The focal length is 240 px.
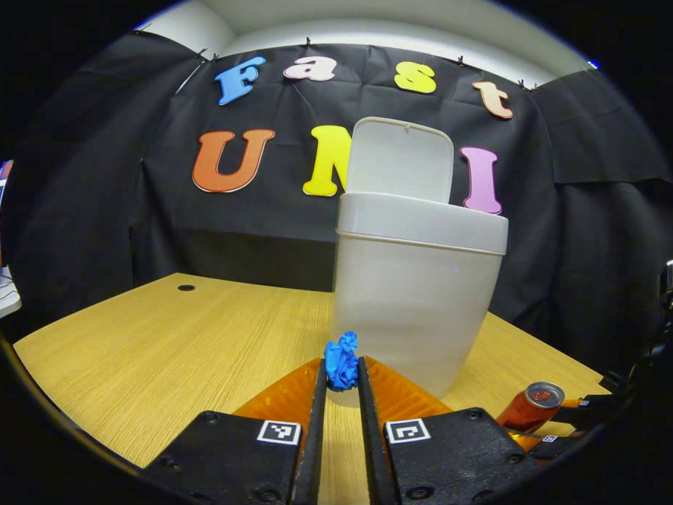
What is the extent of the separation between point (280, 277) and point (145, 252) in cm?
53.4

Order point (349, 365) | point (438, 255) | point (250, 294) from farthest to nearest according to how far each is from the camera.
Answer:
point (250, 294)
point (438, 255)
point (349, 365)

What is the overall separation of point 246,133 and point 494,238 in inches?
31.03

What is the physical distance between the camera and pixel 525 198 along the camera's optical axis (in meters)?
0.621

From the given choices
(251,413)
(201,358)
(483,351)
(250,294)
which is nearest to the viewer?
(251,413)

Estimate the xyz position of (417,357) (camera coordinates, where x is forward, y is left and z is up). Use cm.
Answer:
(21.4, -8.4, -12.4)

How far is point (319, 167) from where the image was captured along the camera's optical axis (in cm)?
67.8

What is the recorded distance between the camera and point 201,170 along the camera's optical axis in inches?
26.03

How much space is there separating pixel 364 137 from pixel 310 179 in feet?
1.190

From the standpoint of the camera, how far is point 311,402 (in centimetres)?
8.5

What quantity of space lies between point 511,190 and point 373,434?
2.994 feet

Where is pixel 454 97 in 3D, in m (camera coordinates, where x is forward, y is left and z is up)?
(0.648, -0.451, 0.703)

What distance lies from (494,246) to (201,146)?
881 mm

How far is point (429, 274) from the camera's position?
19.5 cm

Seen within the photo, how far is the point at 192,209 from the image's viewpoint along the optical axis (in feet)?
2.178

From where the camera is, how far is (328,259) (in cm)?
69.1

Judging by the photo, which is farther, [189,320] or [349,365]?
[189,320]

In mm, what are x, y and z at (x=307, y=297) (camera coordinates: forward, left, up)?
(632, 80, -138)

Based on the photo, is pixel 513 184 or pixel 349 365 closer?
pixel 349 365

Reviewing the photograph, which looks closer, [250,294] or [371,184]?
[371,184]

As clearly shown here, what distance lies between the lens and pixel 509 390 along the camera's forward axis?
0.234m

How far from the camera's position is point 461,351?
21.6 cm

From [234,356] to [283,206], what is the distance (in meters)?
0.504
